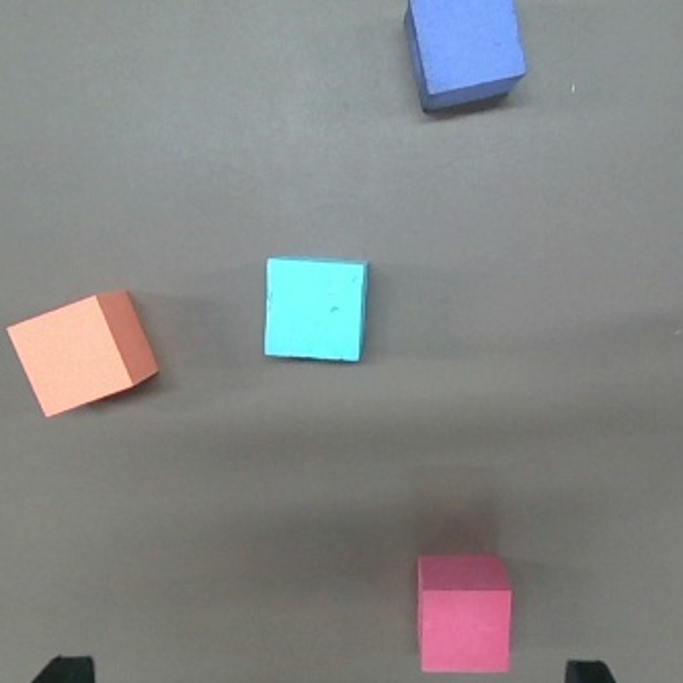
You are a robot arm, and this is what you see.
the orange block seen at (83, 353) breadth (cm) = 7.7
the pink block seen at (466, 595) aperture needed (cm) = 5.9
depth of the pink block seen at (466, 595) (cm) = 51.8
